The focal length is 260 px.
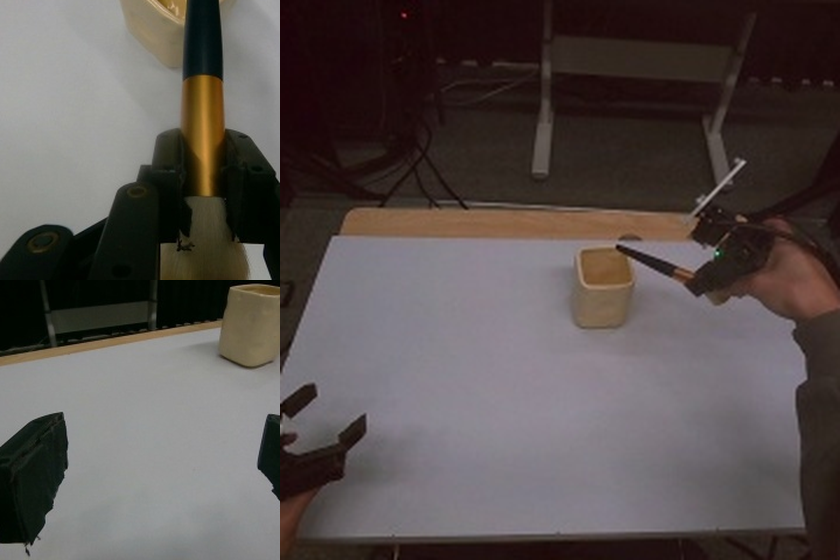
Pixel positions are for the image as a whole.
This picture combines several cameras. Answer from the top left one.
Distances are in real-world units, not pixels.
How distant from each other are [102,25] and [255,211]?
0.27 metres

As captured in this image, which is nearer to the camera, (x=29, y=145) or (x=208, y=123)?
(x=208, y=123)

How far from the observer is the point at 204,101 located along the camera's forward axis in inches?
3.78

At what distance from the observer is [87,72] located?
0.945 feet

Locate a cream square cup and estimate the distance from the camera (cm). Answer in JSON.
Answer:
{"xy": [161, 24], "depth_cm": 18.7}

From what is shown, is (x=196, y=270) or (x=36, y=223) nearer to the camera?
(x=196, y=270)

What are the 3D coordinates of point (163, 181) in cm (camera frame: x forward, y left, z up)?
(7.6, -0.7, -1.2)

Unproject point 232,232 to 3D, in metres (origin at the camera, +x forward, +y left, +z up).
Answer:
(0.080, -0.030, -0.030)

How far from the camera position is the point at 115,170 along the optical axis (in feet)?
0.94

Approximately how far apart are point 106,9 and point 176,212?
0.27 meters

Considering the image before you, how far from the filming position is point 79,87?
28.8cm

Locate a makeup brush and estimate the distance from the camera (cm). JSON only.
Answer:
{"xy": [201, 98], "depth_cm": 9.7}

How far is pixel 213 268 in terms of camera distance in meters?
0.07

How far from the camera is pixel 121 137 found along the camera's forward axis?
285 millimetres

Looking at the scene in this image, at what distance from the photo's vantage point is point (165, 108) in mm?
284

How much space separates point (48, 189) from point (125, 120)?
0.357 feet

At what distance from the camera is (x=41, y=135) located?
0.949 ft

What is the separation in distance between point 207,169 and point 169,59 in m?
0.18
